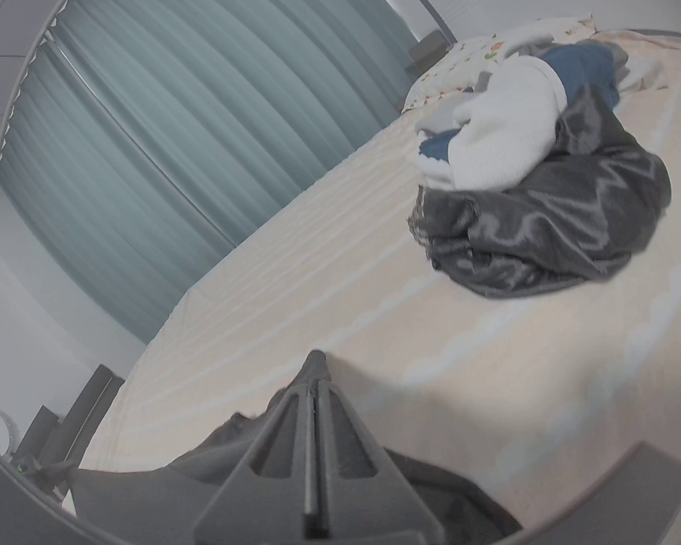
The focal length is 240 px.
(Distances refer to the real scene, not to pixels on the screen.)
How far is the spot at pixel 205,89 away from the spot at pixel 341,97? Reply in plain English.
That's roughly 76.1 centimetres.
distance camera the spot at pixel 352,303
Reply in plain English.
Depth: 25.5 centimetres.
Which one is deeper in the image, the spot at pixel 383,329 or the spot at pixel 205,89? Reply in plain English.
The spot at pixel 205,89 is further away.
